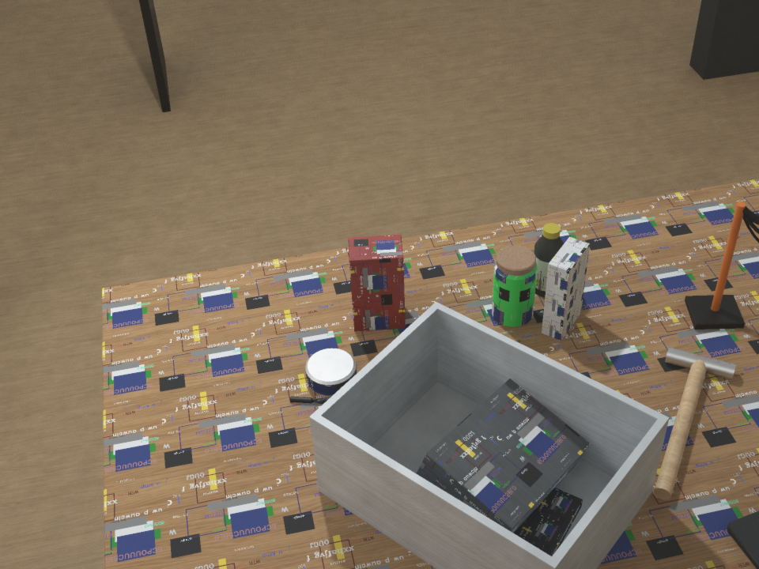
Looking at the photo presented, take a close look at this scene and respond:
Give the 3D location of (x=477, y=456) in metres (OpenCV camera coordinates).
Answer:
(0.140, 0.245, 1.407)

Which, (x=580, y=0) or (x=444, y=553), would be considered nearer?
(x=444, y=553)

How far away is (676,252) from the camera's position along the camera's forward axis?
189.5 cm

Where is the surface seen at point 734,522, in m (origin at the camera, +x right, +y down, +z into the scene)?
(0.510, 0.342, 1.420)

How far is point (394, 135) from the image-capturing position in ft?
11.93

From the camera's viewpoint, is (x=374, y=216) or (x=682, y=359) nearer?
(x=682, y=359)

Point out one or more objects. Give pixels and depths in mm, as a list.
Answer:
- can (330, 371): 1645 mm

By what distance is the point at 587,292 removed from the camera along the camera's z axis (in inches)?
71.67

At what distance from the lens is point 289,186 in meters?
3.42

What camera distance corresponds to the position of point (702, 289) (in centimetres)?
181.3

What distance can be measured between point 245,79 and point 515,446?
2.86 metres

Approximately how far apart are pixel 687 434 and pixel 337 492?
550 mm

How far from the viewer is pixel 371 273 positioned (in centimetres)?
167.6

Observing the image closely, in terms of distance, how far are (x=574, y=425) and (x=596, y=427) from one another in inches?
1.59

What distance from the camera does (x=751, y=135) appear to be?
3.55m

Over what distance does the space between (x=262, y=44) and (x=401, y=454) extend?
9.846 feet

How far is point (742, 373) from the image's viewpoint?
5.425 ft
